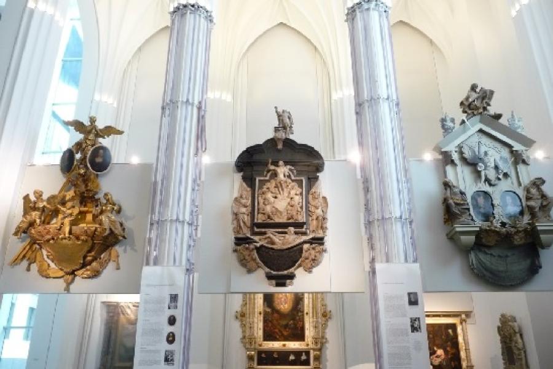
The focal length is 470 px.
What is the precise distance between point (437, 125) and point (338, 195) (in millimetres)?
5640

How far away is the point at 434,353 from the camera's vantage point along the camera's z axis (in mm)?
10508

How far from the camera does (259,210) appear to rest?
8.28 metres

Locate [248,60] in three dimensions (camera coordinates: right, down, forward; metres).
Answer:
(-0.83, -3.65, 13.80)

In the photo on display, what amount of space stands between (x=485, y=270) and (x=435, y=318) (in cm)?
362

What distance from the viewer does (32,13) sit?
8750 millimetres

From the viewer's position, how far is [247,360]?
419 inches

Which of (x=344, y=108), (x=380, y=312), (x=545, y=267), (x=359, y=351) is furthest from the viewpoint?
(x=344, y=108)

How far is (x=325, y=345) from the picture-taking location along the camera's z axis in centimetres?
1073

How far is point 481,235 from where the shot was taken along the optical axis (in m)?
7.67

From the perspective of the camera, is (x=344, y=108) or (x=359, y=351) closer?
(x=359, y=351)

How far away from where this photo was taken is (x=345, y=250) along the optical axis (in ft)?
26.6

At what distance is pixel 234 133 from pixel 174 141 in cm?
490

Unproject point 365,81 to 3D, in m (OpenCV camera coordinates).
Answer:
(1.57, -1.83, 8.29)

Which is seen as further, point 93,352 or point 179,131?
point 93,352

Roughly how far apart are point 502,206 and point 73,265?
735 centimetres

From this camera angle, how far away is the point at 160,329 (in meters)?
6.52

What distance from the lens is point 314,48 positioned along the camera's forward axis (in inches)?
546

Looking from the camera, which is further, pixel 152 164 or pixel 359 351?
pixel 359 351

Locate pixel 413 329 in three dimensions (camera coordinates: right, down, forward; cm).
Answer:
(190, 201, 646)

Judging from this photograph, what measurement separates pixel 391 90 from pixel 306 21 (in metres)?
6.31

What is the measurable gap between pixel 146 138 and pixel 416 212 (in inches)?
303

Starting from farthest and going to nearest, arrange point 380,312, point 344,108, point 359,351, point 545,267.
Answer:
point 344,108 > point 359,351 > point 545,267 > point 380,312
